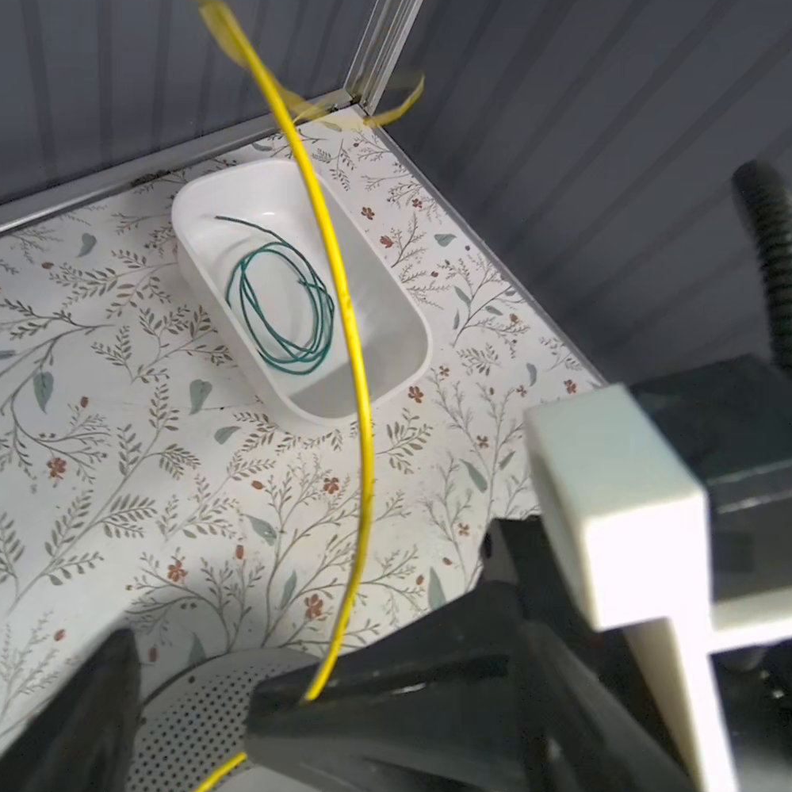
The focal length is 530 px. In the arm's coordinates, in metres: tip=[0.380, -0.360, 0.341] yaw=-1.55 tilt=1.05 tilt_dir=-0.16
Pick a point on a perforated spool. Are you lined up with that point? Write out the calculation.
Perforated spool: pixel (195, 712)
Going straight down, the gripper lands at: (185, 693)
Gap right in the picture ≈ 0.007 m
Gap up in the picture ≈ -0.008 m
Picture right, in the arm's axes = (cos(yaw), sin(yaw)) = (cos(-1.55), sin(-1.55)) = (0.021, -1.000)
Picture up, in the arm's axes = (-sin(yaw), cos(yaw)) = (1.000, 0.021)
Move = gap right · picture right + gap up · picture up = 0.007 · (0.021, -1.000) + (-0.008) · (1.000, 0.021) = (-0.008, -0.007) m
New position = tip + move = (0.380, -0.360) + (-0.008, -0.007) = (0.372, -0.367) m
Distance to move = √((-0.008)² + (-0.007)²) = 0.011 m
Lined up (within 0.02 m)? 0.011 < 0.02, so yes
